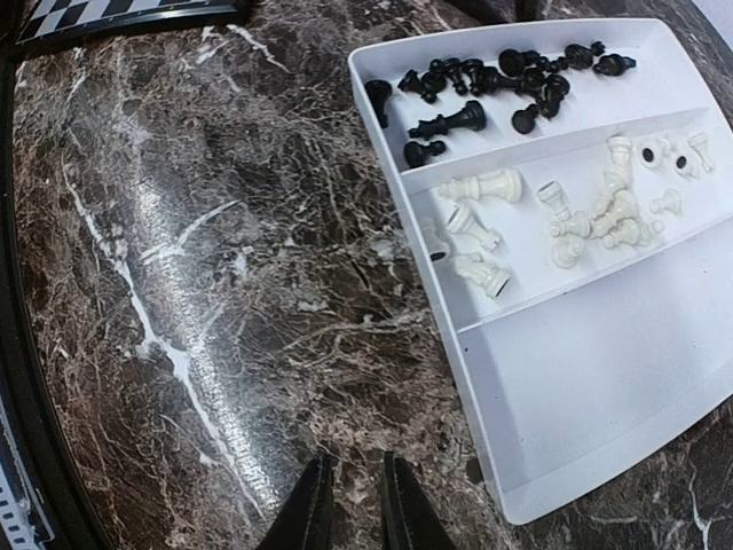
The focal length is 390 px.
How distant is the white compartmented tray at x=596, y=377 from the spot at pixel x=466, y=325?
8.7 centimetres

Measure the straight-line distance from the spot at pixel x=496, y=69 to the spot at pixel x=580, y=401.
21.3 centimetres

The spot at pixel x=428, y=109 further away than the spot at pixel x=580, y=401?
yes

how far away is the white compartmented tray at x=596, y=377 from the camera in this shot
19.3 centimetres

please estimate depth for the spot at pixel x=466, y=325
20.1 centimetres

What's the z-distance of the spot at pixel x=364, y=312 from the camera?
20.7 centimetres

